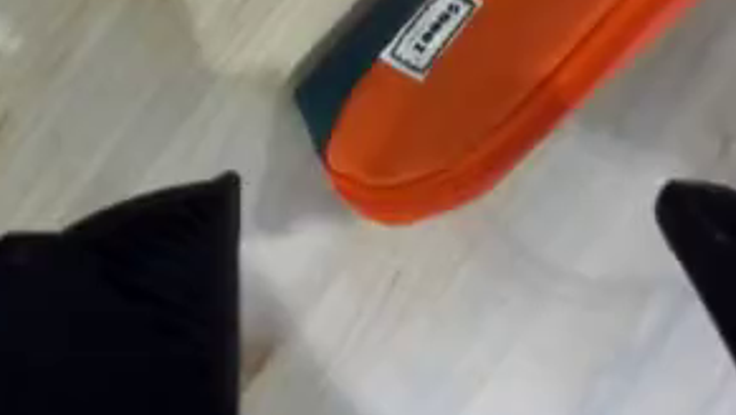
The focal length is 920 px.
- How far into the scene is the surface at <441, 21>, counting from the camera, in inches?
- From where the picture was taken, the surface at <441, 21> is about 13 in away.
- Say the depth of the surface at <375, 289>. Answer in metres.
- The surface at <375, 289> appears at a camera distance of 0.40 m.
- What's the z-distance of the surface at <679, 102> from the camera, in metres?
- From where the picture was taken, the surface at <679, 102> is about 0.44 m away.
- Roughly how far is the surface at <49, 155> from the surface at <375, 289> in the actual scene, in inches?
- The surface at <375, 289> lies at a distance from the surface at <49, 155> of about 6 in.
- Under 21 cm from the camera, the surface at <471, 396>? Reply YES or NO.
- NO
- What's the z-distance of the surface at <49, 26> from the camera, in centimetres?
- From the viewpoint of this photo, the surface at <49, 26> is 32 cm away.
